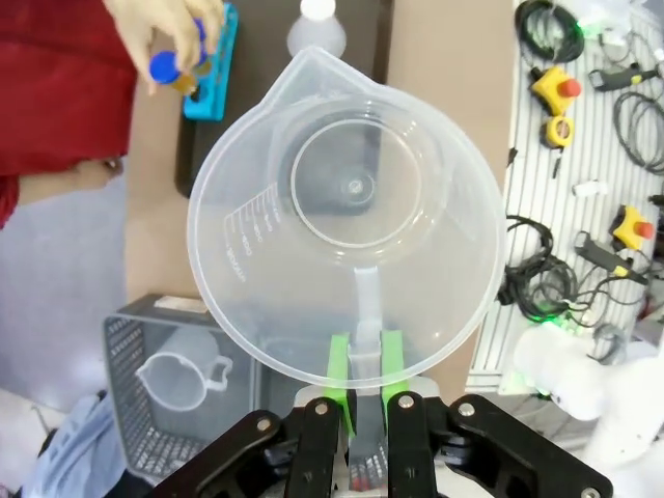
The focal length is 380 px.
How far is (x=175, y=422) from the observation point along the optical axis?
23.98 inches

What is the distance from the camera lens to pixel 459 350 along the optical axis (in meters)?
0.61

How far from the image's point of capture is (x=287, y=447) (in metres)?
0.10

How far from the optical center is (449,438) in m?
0.10

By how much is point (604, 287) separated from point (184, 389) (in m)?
0.90

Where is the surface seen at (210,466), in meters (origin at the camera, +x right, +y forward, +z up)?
(-0.032, 0.083, -0.054)

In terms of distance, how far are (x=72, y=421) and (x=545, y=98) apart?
1921 millimetres

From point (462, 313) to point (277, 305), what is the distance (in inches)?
2.66

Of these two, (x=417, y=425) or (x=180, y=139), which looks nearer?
(x=417, y=425)

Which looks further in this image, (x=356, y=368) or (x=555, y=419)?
(x=555, y=419)

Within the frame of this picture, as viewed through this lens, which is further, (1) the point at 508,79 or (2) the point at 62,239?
(2) the point at 62,239

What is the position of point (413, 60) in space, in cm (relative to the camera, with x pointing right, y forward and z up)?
(11.9, 51.1, 29.4)

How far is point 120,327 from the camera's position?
491 mm

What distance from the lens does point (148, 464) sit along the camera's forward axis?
52.6 centimetres

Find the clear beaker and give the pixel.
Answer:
[260,260]

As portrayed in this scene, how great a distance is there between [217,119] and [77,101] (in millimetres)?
253

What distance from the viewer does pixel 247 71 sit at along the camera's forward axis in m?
0.50

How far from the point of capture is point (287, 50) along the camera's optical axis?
0.49 meters
